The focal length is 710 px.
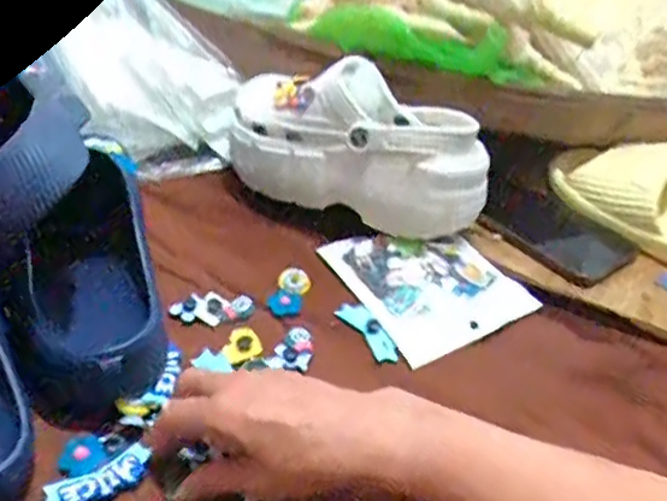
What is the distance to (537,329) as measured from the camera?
1.683 ft

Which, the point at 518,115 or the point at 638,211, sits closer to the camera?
the point at 638,211

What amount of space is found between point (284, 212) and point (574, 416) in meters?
0.295

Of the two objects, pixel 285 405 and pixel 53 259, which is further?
pixel 53 259

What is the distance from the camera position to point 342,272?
56.7 cm

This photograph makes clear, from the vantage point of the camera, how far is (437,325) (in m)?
0.514

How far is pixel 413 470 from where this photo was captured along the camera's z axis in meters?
0.354

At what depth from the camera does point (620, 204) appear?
60.6 cm

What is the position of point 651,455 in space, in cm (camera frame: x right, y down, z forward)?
(19.4, 12.5, 43.3)

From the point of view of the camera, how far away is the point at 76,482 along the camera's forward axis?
15.75 inches

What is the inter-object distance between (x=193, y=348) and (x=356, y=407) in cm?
16.6

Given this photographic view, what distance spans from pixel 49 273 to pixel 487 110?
41.9cm

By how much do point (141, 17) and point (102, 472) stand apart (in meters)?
0.448

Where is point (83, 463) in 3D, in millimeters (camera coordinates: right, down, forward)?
(-146, 124, 416)

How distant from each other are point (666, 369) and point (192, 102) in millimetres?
469

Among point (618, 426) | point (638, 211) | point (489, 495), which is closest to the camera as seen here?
point (489, 495)

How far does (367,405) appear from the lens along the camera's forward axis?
1.244ft

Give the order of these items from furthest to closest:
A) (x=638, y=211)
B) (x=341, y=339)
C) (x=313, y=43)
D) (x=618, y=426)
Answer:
(x=313, y=43) → (x=638, y=211) → (x=341, y=339) → (x=618, y=426)

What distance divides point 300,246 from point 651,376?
0.922 ft

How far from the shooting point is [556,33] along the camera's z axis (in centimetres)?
67.7

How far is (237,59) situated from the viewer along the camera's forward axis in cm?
71.9

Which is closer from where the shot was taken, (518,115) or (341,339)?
(341,339)

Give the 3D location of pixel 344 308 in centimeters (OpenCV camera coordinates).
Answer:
(0.9, 4.4, 54.0)
